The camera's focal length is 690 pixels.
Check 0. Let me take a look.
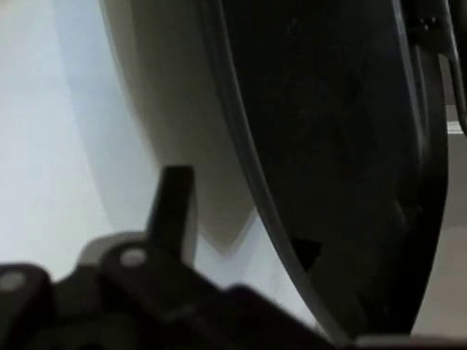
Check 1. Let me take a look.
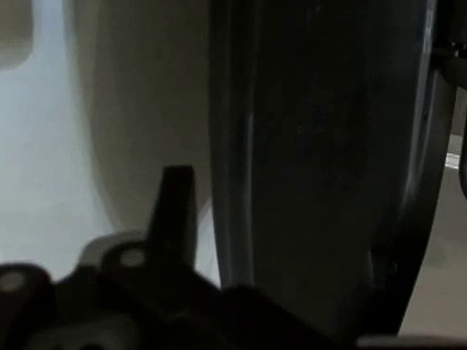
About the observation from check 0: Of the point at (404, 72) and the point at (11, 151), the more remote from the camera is the point at (404, 72).
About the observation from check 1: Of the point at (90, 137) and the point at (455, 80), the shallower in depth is the point at (90, 137).
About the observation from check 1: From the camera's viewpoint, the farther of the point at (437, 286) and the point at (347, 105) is the point at (437, 286).
